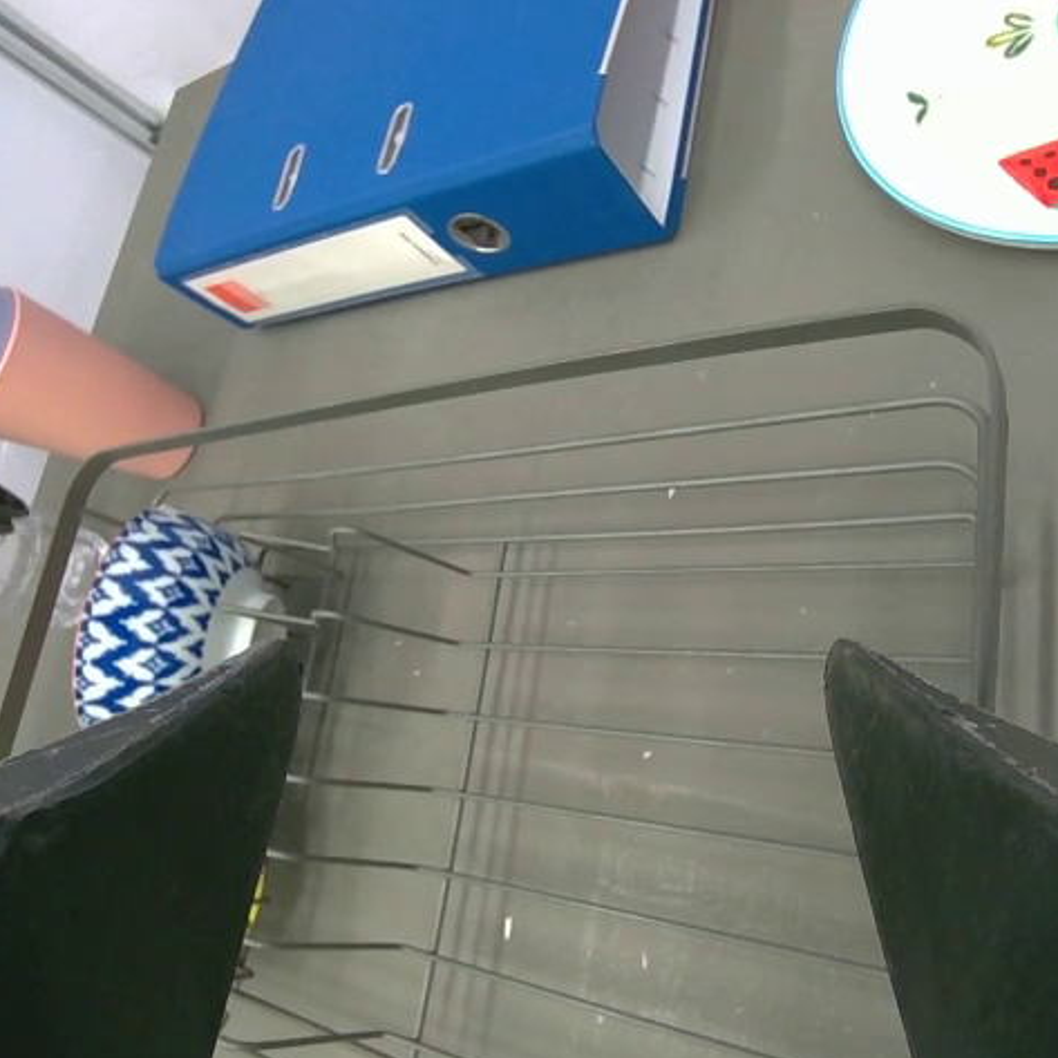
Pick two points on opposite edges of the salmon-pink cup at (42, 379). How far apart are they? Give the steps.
True size ≈ 7.5 cm
Edge pixels: (22, 442), (62, 321)
Size in the image = sqrt((62 - 22)^2 + (442 - 321)^2) = 127 px
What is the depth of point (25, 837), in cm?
7.5
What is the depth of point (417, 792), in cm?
38.8
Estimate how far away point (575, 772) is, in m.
0.347
